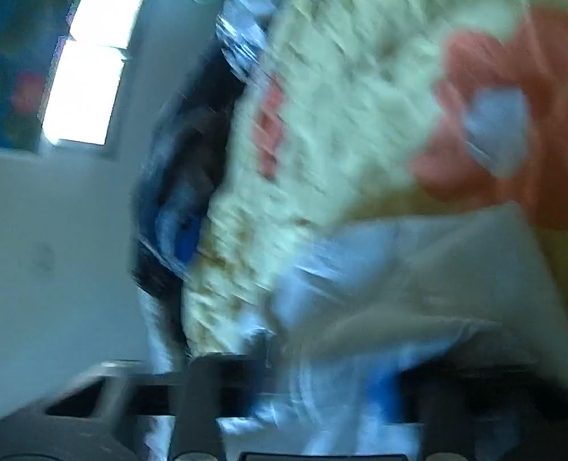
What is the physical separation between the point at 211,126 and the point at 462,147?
61.2cm

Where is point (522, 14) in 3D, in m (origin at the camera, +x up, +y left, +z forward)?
(0.076, -0.080, 0.116)

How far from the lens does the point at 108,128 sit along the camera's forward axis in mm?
1974

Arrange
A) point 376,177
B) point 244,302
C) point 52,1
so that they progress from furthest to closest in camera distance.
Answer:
point 52,1 > point 244,302 > point 376,177

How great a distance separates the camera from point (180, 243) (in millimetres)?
697

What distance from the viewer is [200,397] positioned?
7.8 centimetres

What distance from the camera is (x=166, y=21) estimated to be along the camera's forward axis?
1989 millimetres

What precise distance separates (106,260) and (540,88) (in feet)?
7.021

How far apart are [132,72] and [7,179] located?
845 mm

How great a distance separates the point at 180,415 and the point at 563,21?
0.485 feet

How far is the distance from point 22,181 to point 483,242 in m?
2.241

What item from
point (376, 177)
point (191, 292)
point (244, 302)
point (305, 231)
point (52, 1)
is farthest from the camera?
point (52, 1)

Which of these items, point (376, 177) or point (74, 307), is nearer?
point (376, 177)

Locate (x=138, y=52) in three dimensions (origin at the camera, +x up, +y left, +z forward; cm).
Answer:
(91.3, 76.5, 197.5)

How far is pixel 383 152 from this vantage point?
0.667 feet

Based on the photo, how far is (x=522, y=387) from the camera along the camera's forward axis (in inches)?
2.89

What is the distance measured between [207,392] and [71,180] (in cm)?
215.2

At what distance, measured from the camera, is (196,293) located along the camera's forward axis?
2.014 ft

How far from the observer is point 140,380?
0.084m

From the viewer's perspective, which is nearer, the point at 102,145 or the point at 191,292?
the point at 191,292

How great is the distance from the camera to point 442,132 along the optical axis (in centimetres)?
15.9

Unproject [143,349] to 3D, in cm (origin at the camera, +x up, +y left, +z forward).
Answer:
(-60.9, 74.0, 206.7)

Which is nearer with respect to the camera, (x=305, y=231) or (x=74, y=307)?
(x=305, y=231)
